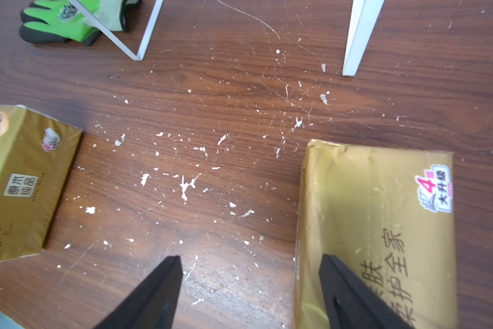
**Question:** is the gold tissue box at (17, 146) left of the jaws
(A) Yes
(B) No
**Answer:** (A) Yes

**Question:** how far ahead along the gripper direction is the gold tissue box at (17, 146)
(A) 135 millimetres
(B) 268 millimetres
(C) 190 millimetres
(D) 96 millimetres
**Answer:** (A) 135 millimetres

